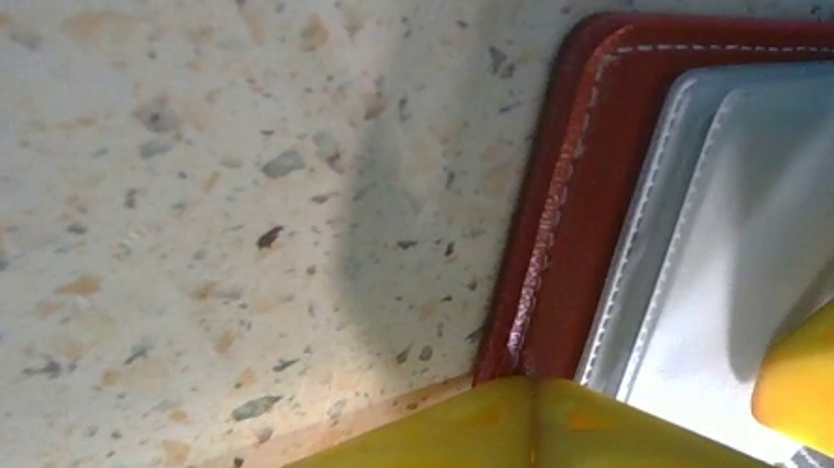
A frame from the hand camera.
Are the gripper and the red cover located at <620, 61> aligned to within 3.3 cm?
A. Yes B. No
B
